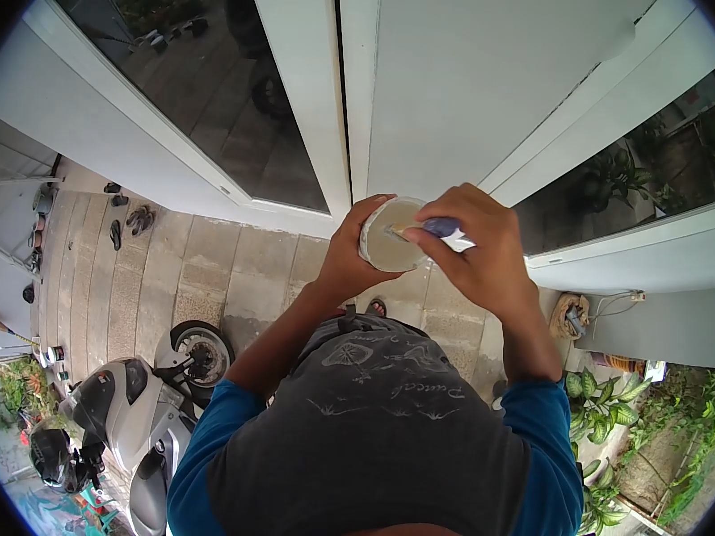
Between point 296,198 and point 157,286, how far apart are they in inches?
45.28

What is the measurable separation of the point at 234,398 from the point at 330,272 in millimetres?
224

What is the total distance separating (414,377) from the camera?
0.939 feet

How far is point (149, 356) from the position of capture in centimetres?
150.9

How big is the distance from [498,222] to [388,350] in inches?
9.24

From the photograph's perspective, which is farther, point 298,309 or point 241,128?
point 241,128

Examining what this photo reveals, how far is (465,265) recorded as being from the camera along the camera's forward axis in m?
0.22

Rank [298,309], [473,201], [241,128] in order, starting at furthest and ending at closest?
1. [241,128]
2. [298,309]
3. [473,201]

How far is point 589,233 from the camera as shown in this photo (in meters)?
1.55

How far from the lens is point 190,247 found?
1.54 m

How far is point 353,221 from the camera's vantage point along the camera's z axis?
0.32 m

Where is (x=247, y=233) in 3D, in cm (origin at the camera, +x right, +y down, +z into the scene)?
(-67.4, -21.0, 157.7)

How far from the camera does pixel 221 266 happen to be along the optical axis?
5.090 ft

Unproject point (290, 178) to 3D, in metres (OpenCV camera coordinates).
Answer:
(-0.405, -0.540, 1.570)

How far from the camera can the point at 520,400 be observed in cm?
30.6

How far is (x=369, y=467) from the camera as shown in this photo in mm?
177

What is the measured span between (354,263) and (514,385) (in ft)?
0.98

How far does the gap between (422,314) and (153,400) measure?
144.0cm

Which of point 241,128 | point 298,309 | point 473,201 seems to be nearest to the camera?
point 473,201

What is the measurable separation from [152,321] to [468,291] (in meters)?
2.00

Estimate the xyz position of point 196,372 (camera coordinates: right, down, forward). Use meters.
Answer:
(-0.829, 0.537, 1.162)

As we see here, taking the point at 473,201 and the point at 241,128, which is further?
the point at 241,128

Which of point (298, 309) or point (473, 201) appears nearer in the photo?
point (473, 201)
